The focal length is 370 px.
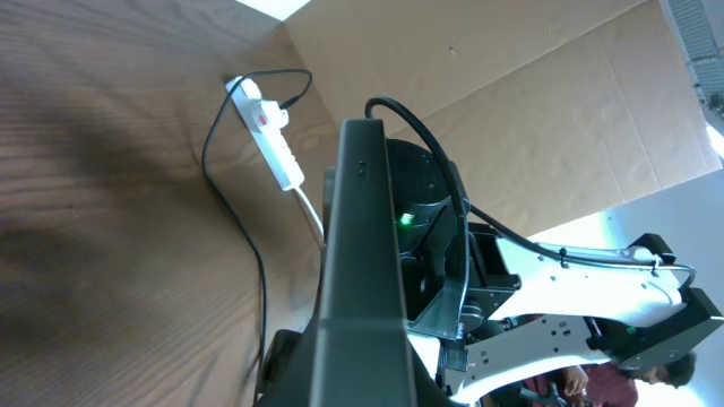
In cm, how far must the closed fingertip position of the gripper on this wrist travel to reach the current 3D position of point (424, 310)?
15.4

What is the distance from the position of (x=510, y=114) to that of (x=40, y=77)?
874mm

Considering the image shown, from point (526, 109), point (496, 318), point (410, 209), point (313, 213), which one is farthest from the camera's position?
point (526, 109)

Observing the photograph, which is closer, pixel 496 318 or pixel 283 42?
pixel 496 318

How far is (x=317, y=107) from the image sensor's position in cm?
95.9

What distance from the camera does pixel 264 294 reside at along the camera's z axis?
19.25 inches

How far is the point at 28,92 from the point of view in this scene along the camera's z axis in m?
0.321

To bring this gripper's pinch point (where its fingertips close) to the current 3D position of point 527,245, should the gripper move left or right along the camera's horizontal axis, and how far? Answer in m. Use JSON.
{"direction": "right", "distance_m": 0.136}

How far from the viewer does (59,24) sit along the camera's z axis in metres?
0.375

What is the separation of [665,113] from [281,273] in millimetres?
894

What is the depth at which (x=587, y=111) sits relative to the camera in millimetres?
854

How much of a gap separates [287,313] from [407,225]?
0.362m

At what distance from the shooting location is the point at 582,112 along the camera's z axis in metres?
0.859

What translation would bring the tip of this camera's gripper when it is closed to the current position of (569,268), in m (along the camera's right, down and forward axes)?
(0.169, 0.019, 0.205)

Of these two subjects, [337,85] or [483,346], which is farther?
[337,85]

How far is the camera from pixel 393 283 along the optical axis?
3.01 inches

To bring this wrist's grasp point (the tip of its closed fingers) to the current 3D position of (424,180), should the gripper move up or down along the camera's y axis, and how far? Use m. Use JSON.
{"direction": "up", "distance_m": 0.048}

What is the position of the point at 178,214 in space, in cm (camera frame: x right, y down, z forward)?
(-21.2, 1.2, 41.5)

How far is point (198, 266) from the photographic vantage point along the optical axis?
0.410m

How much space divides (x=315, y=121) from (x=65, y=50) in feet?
1.880

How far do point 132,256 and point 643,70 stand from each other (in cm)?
101.4

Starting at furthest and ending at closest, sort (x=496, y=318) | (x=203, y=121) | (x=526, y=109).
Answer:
(x=526, y=109)
(x=203, y=121)
(x=496, y=318)

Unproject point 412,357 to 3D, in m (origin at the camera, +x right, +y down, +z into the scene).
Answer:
(0.009, 0.029, 0.070)

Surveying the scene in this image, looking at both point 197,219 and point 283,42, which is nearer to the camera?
point 197,219

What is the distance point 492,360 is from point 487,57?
71.3cm

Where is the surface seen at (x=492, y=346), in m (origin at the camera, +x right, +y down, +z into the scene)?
(0.157, 0.175, 0.450)

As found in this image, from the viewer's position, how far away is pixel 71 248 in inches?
11.84
